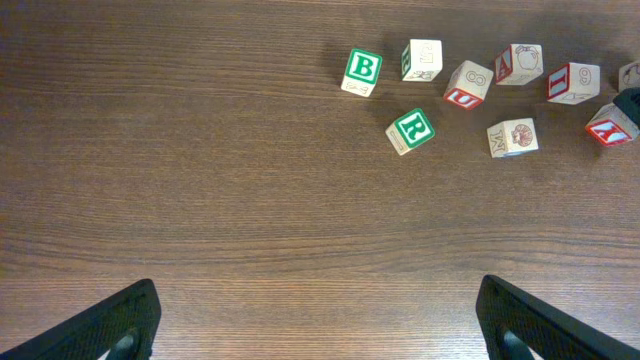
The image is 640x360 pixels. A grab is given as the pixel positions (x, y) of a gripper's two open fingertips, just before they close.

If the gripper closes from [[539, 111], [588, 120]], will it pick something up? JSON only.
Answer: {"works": false, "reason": "misses"}

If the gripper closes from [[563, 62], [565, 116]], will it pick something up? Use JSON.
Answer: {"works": true}

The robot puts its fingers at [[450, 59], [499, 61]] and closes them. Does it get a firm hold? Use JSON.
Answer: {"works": false, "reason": "finger_hits_object"}

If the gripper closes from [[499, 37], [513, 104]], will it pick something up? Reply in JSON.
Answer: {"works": true}

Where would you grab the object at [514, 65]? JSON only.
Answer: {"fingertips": [[501, 99], [522, 42]]}

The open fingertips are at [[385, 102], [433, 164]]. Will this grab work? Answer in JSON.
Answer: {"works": true}

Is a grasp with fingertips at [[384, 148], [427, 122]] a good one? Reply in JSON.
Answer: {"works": true}

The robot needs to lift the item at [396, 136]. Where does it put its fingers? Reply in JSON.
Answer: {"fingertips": [[375, 137], [436, 133]]}

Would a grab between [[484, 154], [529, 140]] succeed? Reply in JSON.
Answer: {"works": true}

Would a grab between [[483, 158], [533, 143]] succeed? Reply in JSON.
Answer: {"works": true}

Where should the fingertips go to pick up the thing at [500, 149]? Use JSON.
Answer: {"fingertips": [[488, 117], [529, 159]]}

